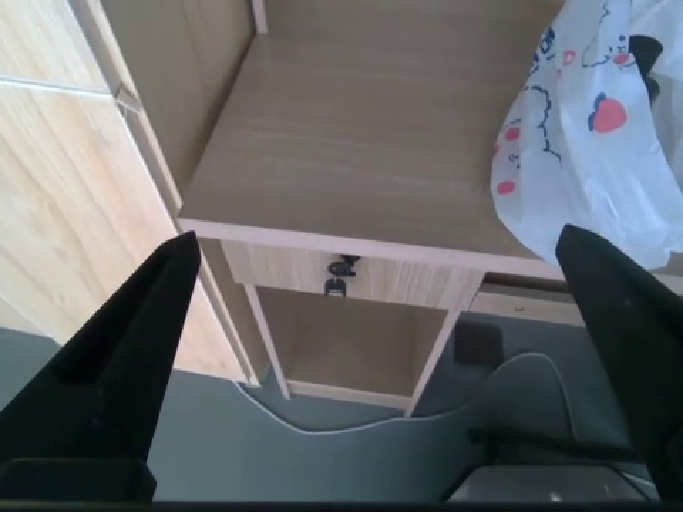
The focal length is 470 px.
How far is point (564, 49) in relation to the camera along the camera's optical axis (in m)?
0.41

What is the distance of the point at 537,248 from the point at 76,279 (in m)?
0.68

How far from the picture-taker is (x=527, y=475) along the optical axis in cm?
99.2

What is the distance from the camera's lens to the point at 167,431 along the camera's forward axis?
1.05m

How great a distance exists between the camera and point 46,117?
442 millimetres

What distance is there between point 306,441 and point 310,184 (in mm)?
725

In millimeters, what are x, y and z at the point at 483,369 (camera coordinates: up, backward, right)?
(-269, -1125, 333)

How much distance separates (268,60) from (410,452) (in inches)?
32.54

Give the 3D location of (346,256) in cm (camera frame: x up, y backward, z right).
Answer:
(-0.1, -49.4, 0.4)

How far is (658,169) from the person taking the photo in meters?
0.35

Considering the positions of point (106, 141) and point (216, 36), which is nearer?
point (106, 141)

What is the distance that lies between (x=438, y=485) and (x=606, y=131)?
842 mm

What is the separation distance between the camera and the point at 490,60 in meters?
0.63

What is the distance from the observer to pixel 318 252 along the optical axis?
1.646ft

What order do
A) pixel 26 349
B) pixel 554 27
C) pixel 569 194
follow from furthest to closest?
pixel 26 349 > pixel 554 27 > pixel 569 194

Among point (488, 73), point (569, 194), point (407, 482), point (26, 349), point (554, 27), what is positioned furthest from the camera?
point (26, 349)

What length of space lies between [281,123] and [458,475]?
2.703ft

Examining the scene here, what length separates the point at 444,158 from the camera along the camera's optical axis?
0.52m

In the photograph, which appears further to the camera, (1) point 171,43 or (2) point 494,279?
(2) point 494,279

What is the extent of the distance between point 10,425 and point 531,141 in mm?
452

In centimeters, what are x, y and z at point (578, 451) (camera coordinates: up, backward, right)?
(-42.3, -102.3, 51.0)

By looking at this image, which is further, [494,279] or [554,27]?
[494,279]

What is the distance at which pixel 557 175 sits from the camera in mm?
415
